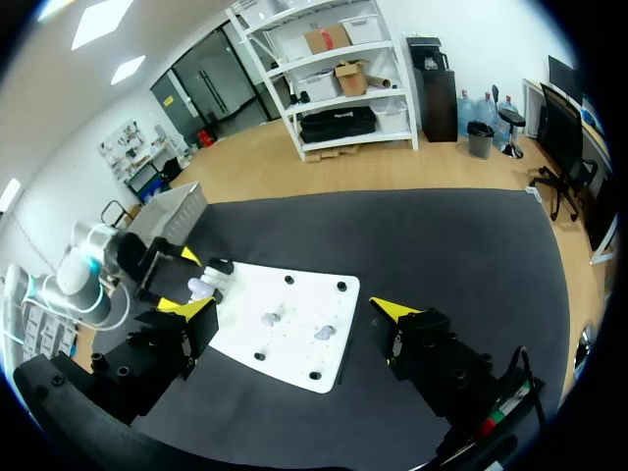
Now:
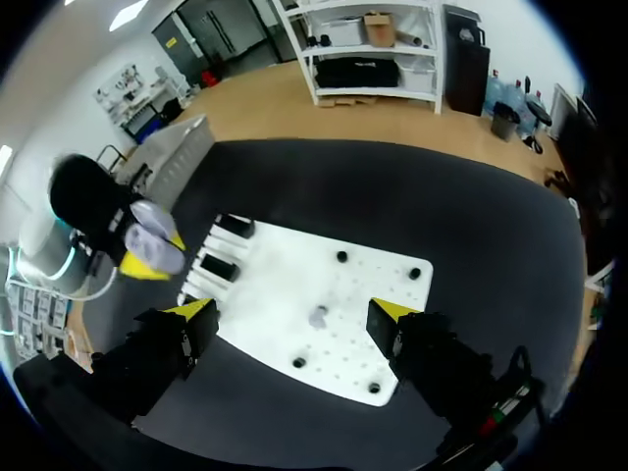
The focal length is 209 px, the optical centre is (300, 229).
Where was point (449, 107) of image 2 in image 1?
[427, 140]
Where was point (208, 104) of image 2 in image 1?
[205, 164]
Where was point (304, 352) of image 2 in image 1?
[264, 349]
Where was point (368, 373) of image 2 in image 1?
[311, 364]
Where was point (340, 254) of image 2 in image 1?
[286, 278]
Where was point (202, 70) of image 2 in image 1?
[198, 129]
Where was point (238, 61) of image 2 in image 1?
[231, 120]
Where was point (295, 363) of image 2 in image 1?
[258, 358]
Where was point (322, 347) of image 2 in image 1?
[276, 345]
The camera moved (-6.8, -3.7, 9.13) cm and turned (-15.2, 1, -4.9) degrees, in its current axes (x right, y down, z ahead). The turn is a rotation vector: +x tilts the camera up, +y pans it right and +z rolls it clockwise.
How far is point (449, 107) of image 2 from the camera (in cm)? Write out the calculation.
In image 1: (427, 140)
Lens distortion: too large to triangulate
Estimated depth: about 127.5 cm
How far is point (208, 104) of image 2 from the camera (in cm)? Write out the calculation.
In image 1: (205, 164)
Lens distortion: too large to triangulate
Estimated depth: about 282.1 cm
